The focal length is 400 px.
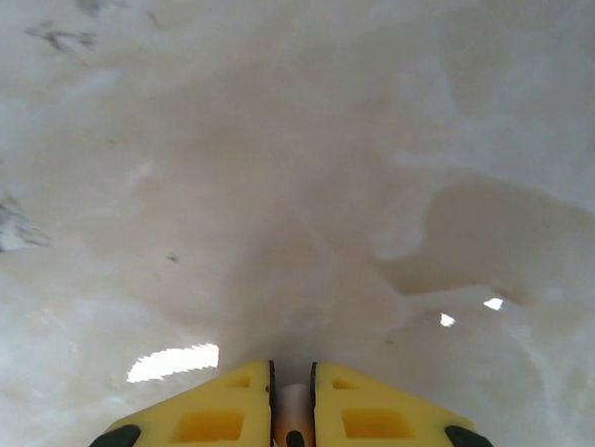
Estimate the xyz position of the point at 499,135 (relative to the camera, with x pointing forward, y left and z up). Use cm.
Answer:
(8.2, -4.1, 1.8)

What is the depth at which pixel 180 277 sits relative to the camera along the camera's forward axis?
92 mm

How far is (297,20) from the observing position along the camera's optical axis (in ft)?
0.267

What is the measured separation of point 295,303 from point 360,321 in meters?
0.015

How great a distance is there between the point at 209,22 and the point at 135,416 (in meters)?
0.077

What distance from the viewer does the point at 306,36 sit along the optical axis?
8.2cm

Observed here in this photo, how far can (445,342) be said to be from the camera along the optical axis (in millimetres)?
89

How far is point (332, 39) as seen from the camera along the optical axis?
0.081 meters

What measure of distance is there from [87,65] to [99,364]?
0.071 meters

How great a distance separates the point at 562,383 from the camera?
89mm

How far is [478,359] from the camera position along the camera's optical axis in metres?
0.089

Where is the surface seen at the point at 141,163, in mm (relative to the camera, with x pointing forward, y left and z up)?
(88, 35, 14)

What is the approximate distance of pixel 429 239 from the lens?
3.39 inches

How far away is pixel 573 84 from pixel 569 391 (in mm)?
67

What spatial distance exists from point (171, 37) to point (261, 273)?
0.055 meters

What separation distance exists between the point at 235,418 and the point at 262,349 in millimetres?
25

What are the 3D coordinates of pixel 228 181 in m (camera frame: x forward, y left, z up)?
(0.088, 0.015, 0.009)

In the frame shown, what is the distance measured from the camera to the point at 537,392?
8.9 cm
